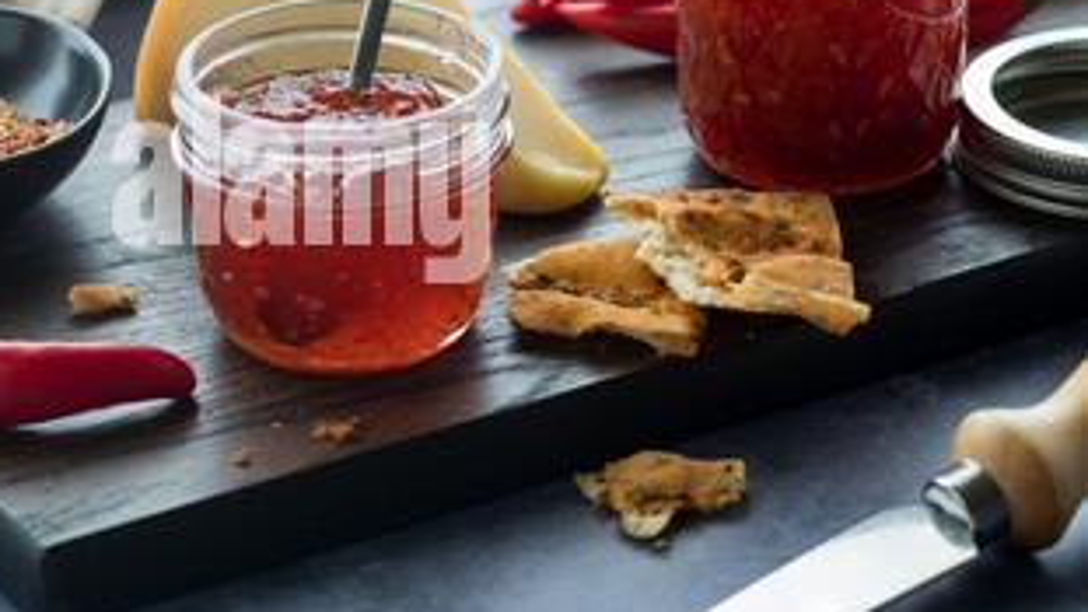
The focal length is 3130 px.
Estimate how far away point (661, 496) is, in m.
1.812
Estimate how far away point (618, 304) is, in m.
1.915
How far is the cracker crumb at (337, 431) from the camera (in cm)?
180.8
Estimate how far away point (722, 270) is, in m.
1.939
